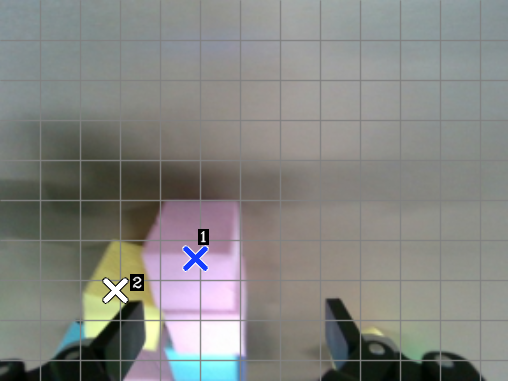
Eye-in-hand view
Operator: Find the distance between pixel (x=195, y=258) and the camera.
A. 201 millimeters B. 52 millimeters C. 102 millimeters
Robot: A
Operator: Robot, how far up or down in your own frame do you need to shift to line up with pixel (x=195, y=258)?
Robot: up: 12 millimeters
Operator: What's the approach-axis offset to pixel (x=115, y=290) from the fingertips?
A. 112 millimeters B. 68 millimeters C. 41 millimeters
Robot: B
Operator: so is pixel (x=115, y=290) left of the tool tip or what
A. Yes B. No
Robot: A
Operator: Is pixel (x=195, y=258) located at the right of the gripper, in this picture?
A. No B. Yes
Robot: A
